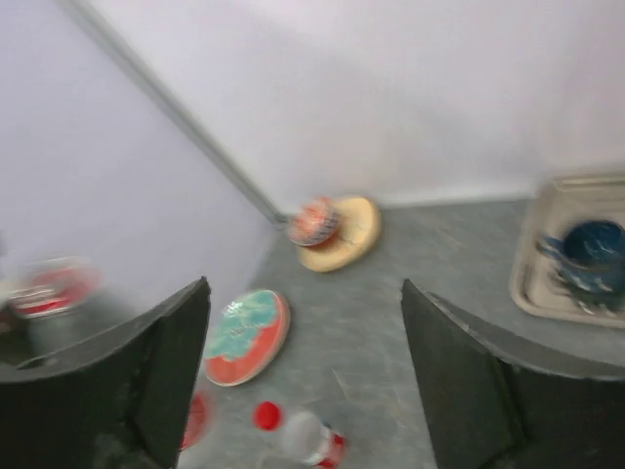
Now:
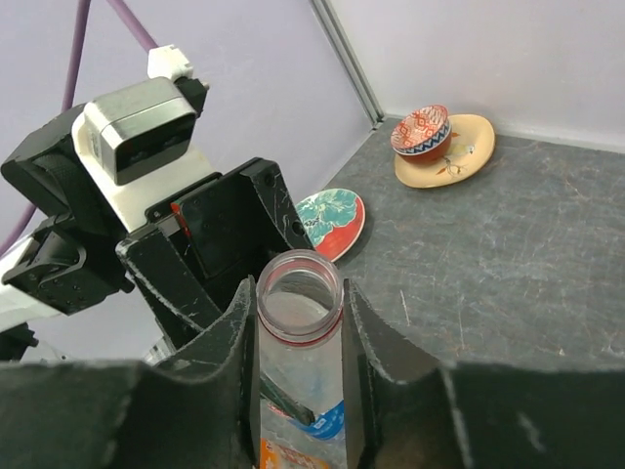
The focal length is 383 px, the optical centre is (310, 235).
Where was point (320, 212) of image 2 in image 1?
[244, 318]
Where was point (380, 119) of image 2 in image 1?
[280, 220]
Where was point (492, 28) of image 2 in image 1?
[345, 130]
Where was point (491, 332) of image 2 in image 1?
hidden
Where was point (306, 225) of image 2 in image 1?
[233, 336]
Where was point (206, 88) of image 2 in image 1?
moved
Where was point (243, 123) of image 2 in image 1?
[151, 252]
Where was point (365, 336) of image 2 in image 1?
on the gripper
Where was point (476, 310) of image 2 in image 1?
[404, 368]
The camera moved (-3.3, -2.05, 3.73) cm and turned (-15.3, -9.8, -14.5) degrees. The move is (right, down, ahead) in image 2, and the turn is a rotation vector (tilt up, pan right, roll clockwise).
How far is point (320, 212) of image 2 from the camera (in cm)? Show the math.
Match in image 1: (244, 318)
Lens distortion: small
Corrected for the turn = (244, 318) rotated by (15.3, 9.8, 14.5) degrees = (305, 204)
Disparity in x = 305 − 320 = -15 px
Pixels from centre = 305 − 310 = -5 px
Depth = (focal length × move right − pixels from centre × move ahead) ÷ disparity = (383 × (-3.3) − (-5) × 3.73) ÷ (-15) = (-1263.9 − (-18.65)) ÷ (-15) = -1245.25 ÷ (-15) = 83.0 cm
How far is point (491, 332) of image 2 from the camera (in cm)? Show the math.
Match in image 1: hidden, so can't triangulate
Estimated depth ≈ 52.5 cm
